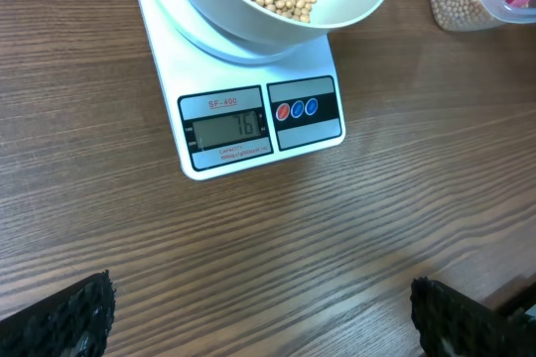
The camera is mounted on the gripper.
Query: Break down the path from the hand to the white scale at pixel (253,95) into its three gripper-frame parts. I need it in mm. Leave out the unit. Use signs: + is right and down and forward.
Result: -14, -20, 185
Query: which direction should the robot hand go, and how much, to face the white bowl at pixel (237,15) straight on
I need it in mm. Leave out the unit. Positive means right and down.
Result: -19, -76
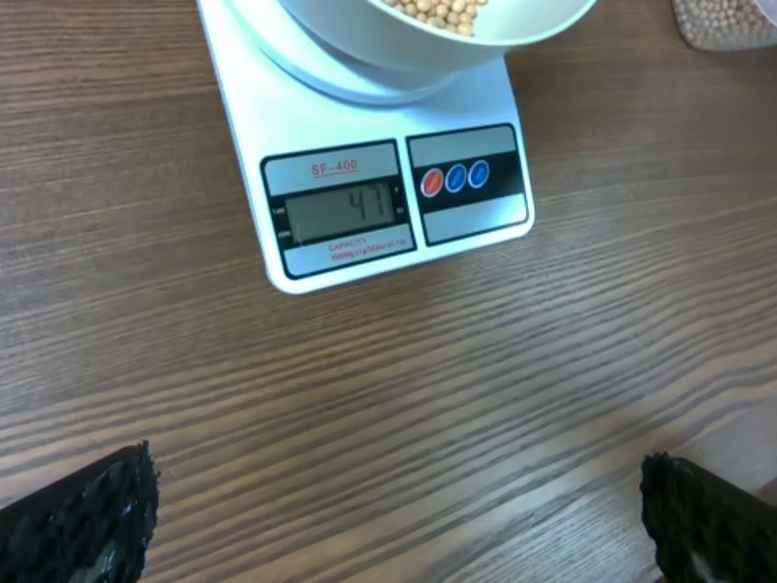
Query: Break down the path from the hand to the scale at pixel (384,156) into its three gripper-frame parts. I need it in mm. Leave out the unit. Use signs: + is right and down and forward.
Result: -14, -20, 185
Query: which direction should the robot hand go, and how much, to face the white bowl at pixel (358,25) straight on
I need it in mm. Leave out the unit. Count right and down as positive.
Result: -19, -76
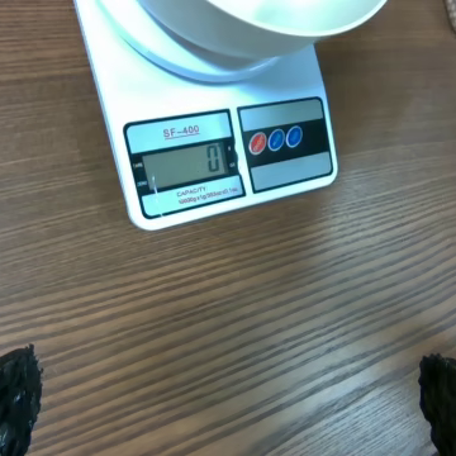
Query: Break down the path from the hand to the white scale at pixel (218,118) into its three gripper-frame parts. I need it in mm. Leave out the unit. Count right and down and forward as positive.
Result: -13, -22, 186
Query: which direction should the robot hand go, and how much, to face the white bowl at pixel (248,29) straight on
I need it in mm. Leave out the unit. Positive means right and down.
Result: 4, -72
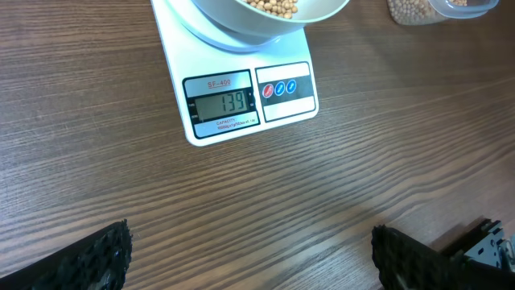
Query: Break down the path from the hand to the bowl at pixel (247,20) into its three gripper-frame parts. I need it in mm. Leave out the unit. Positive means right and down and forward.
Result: -8, -71, 137
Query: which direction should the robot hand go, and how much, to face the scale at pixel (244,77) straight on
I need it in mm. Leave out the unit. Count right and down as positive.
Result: -14, -20
